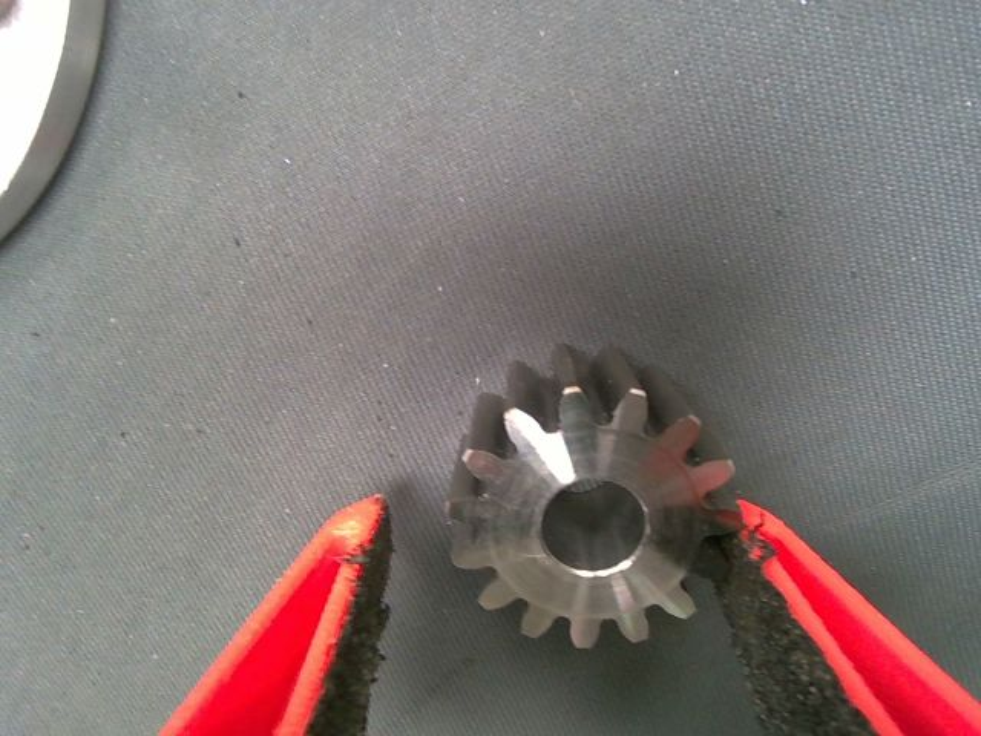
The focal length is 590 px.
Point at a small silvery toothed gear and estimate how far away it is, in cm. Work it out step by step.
Position in the image: (604, 486)
Opposite edges: (521, 625), (658, 371)
Size in pixels = sqrt((658 - 521)^2 + (625 - 371)^2) = 289 px
Physical size ≈ 4.6 cm
Depth = focal length * physical size / size in pixels = 590 * 4.6 / 289 = 9.4 cm
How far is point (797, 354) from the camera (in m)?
0.101
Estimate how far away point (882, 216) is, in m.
0.095
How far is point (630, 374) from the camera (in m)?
0.087
